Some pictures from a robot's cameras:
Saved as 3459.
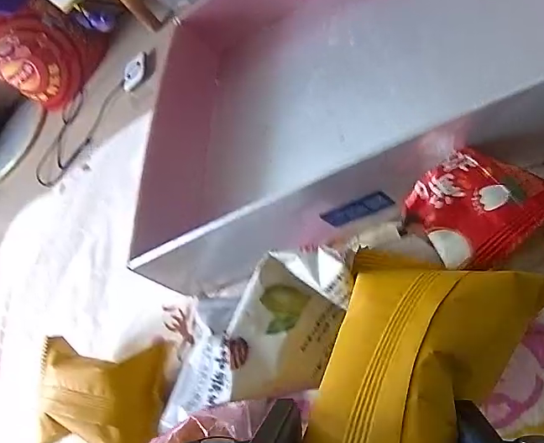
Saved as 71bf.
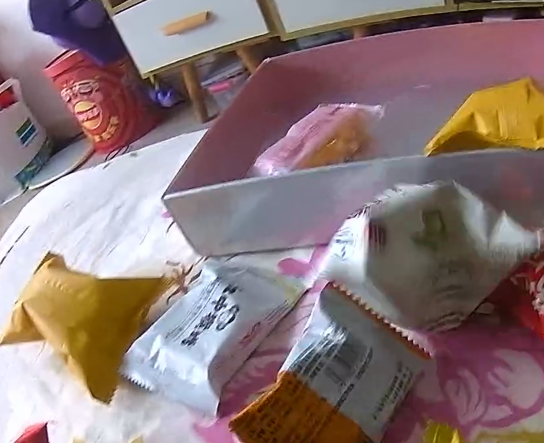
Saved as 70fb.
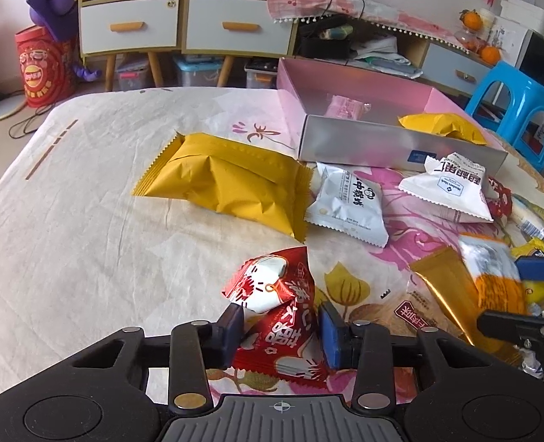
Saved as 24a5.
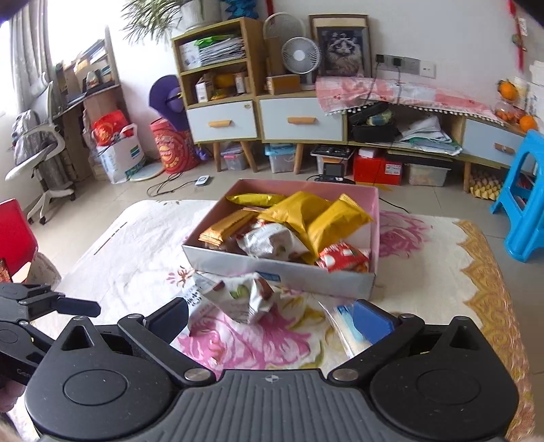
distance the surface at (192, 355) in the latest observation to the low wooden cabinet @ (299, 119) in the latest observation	1012 millimeters
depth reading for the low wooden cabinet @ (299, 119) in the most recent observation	1000 millimeters
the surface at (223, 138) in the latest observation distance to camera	1160 millimeters
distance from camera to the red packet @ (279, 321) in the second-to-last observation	127 millimeters
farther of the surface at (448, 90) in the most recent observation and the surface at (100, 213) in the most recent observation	the surface at (100, 213) in the most recent observation
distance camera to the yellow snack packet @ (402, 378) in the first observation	118 millimeters
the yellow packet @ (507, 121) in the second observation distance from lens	194 millimeters
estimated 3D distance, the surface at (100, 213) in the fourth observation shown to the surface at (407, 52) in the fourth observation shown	1912 millimeters
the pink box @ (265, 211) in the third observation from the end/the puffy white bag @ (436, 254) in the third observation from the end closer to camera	the puffy white bag
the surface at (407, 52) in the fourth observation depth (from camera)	834 millimeters
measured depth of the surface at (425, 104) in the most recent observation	782 millimeters
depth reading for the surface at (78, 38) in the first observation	1419 millimeters
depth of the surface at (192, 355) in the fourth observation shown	254 millimeters
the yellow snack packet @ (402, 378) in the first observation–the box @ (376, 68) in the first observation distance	239 millimeters
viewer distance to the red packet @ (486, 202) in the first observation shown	203 millimeters
